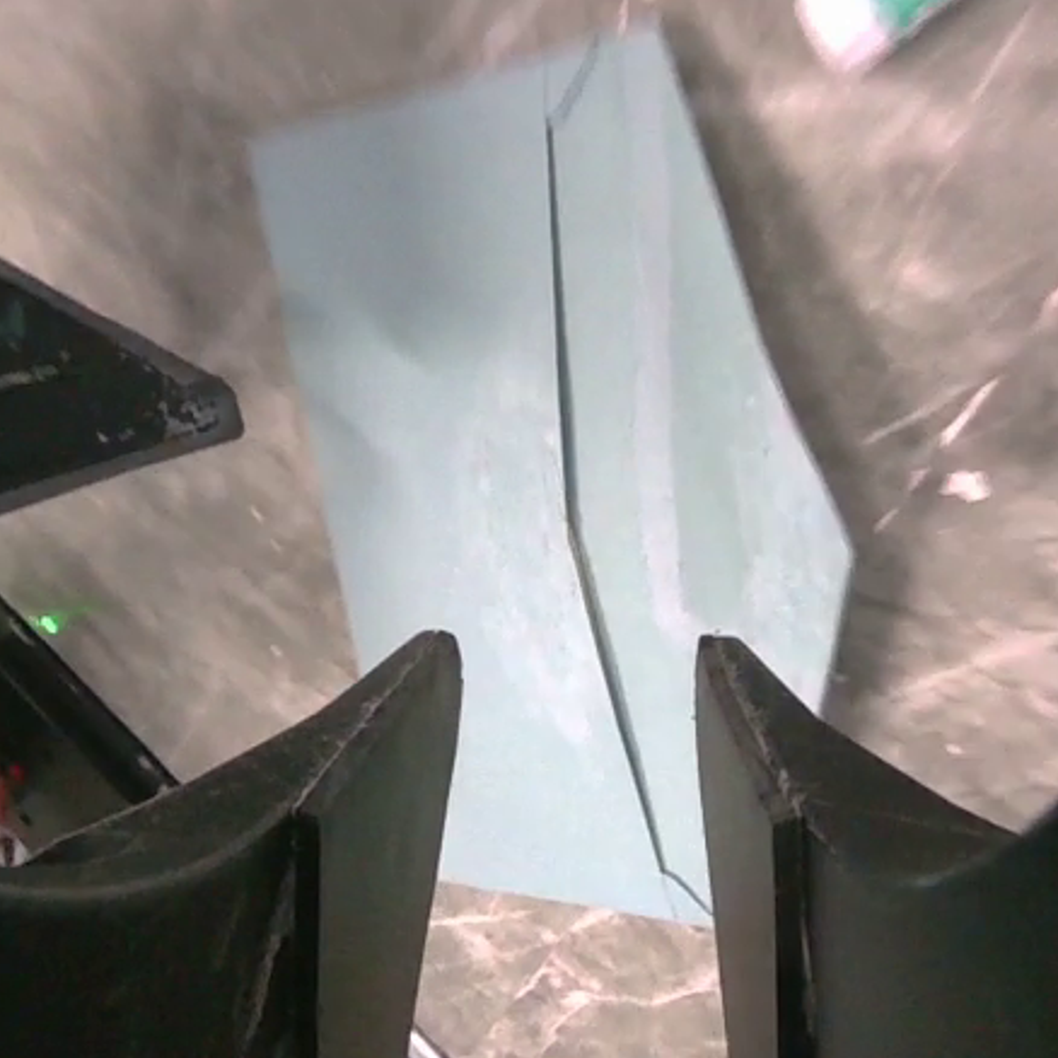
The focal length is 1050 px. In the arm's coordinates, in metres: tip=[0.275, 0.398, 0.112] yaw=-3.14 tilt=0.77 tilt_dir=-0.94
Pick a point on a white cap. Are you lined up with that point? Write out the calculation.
White cap: pixel (836, 3)
Where the gripper would land if lowered straight down: (787, 523)
Offset right in the picture ≈ 0.004 m
Offset up in the picture ≈ 0.099 m
Picture right, in the arm's axes = (cos(yaw), sin(yaw)) = (cos(-3.14), sin(-3.14)) = (-1.000, -0.002)
Picture up, in the arm's axes = (-sin(yaw), cos(yaw)) = (0.002, -1.000)
Move = offset right × picture right + offset up × picture up = 0.004 × (-1.000, -0.002) + 0.099 × (0.002, -1.000) = (-0.004, -0.099) m
Target = tip + move = (0.275, 0.398) + (-0.004, -0.099) = (0.271, 0.299) m
Length of the move = √((-0.004)² + (-0.099)²) = 0.099 m
Lined up (within 0.02 m)? 0.099 ≥ 0.02, so no
